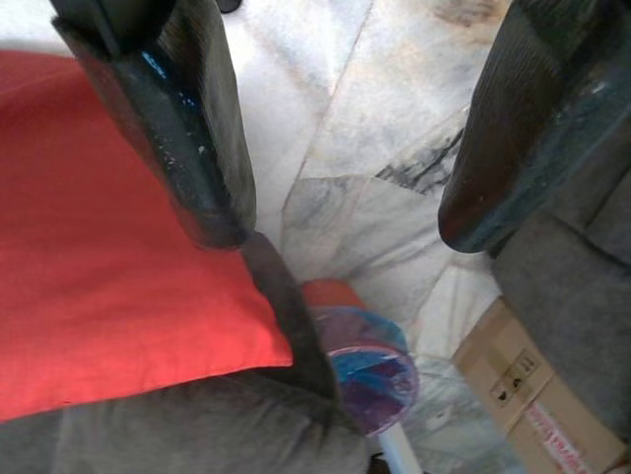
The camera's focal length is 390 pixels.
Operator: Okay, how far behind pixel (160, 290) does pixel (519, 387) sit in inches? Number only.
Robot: 25.4
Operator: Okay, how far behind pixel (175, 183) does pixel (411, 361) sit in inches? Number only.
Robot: 25.6
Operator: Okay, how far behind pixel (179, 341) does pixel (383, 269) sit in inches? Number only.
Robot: 25.6
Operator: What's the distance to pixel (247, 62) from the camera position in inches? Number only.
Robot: 25.6
